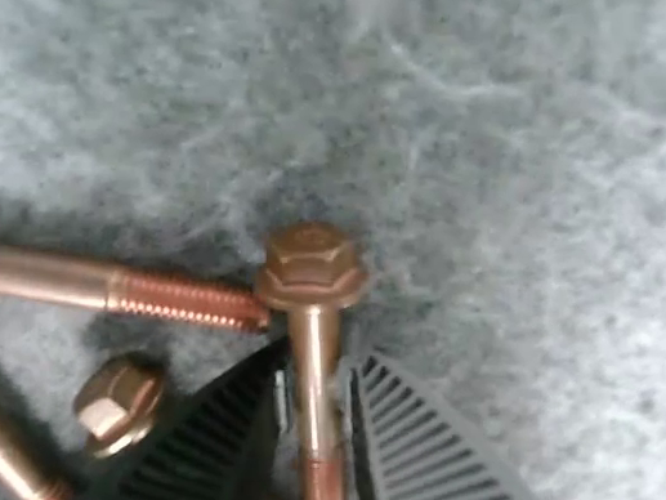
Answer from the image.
What depth does the camera see pixel (655, 117) at? Report lengths in mm. Leave out the unit.
Answer:
104
What depth does the camera see the copper hex-head bolt seen at (312, 271) at? Report lengths in mm. Leave out the unit.
Answer:
98
What depth does the camera see pixel (644, 59) at? Report lengths in mm. Leave out the unit.
Answer:
100
